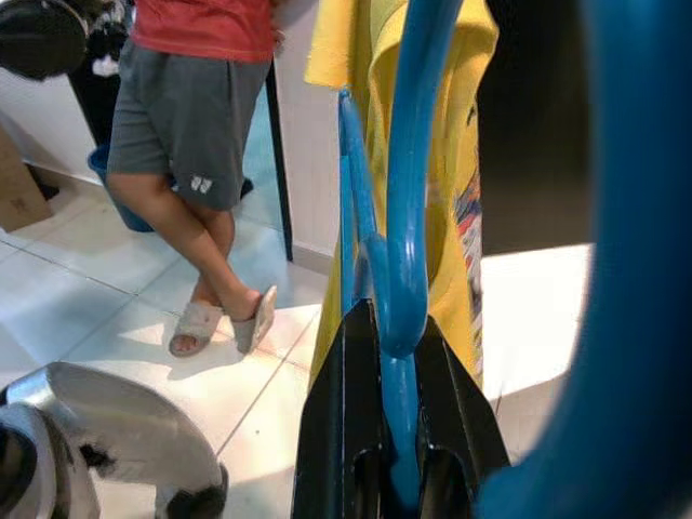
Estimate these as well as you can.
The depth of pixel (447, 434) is 64 mm.
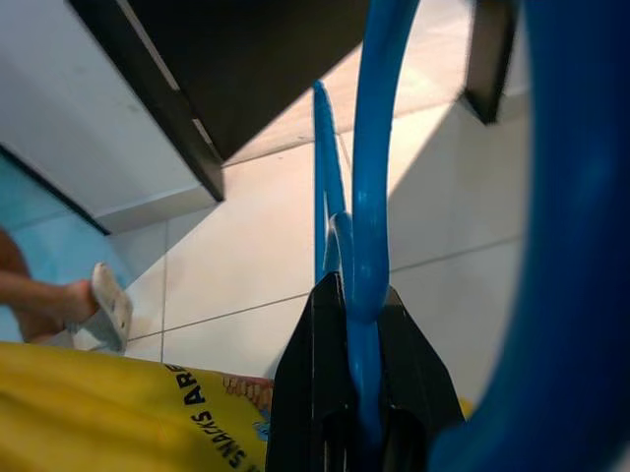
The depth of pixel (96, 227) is 1094 mm.
